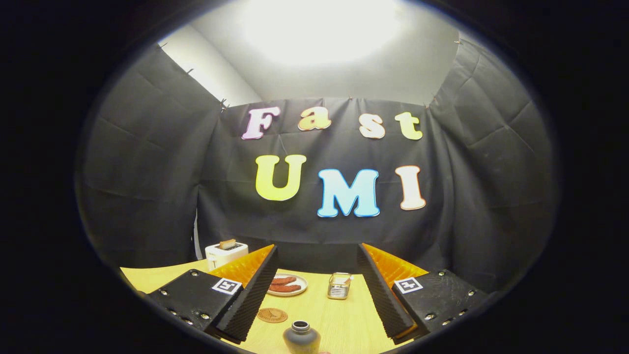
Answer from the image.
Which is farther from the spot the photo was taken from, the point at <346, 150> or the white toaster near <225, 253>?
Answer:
The point at <346, 150>.
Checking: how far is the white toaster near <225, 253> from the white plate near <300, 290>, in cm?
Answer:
32.9 cm.
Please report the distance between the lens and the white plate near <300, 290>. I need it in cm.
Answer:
47.4 cm.
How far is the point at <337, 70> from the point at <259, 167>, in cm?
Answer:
249.3 cm.
